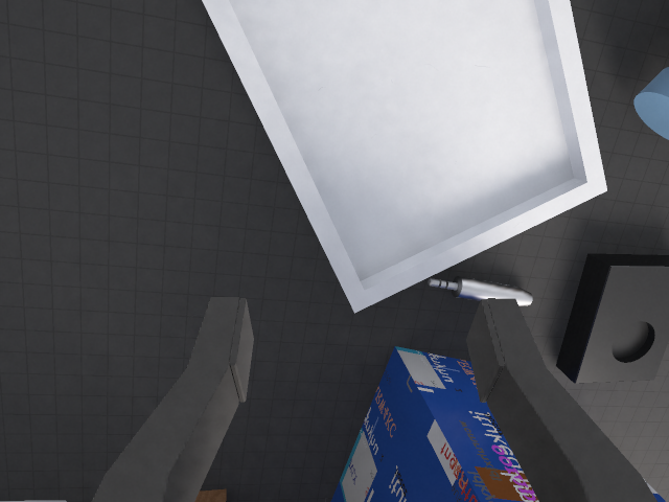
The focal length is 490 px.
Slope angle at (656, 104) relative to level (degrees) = 90
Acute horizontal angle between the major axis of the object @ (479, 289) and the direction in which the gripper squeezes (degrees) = 14
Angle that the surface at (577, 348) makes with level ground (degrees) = 90
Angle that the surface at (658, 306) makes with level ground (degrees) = 0
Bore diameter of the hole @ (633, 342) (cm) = 2.4
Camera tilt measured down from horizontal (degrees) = 67
